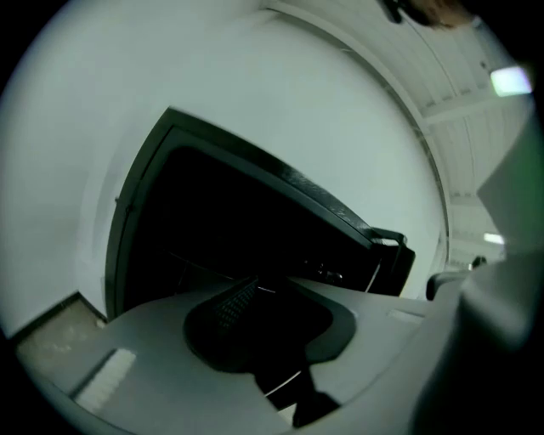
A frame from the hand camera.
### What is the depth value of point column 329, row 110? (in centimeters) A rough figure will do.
59

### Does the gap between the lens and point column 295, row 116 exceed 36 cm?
yes

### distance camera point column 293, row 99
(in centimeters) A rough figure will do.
53

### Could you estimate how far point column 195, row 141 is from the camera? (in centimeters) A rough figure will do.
10

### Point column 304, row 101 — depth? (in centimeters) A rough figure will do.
55

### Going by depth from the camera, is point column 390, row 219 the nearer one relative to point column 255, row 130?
no

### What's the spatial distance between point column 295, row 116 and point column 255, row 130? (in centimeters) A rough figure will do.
23

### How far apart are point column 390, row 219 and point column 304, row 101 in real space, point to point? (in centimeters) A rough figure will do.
101

